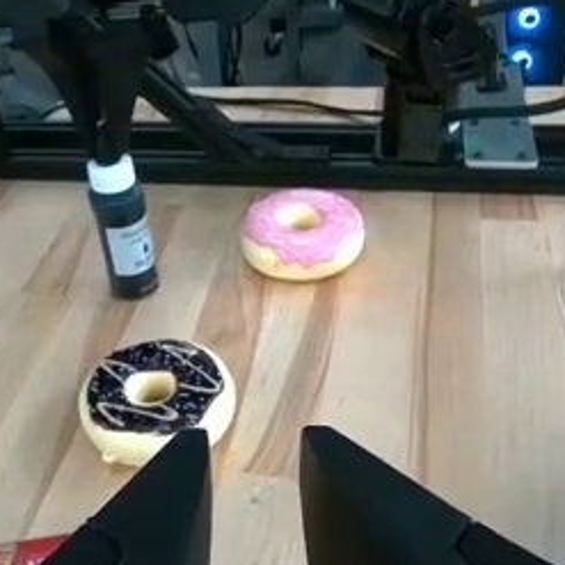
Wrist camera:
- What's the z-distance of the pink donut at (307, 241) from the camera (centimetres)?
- Approx. 48.4 centimetres.
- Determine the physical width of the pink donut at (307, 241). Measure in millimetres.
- Approx. 79 millimetres.
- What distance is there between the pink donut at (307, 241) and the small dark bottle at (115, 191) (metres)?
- Approx. 0.128 metres.
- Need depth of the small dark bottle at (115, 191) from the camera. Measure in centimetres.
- Approx. 44.9 centimetres.
